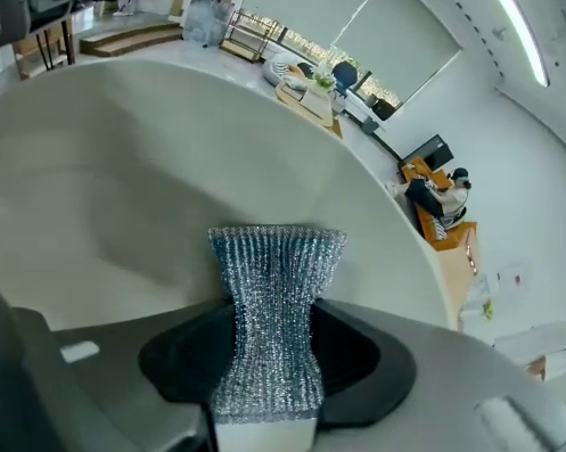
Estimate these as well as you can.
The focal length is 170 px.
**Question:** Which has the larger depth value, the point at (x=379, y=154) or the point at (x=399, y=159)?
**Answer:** The point at (x=399, y=159)

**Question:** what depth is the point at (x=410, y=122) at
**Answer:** 2.56 meters

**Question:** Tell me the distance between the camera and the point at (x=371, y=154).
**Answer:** 2.56 meters

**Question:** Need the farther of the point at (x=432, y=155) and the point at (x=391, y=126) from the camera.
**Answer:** The point at (x=391, y=126)

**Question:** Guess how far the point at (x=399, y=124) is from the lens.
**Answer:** 2.69 meters

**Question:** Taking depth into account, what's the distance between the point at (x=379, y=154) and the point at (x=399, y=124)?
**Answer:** 0.83 meters

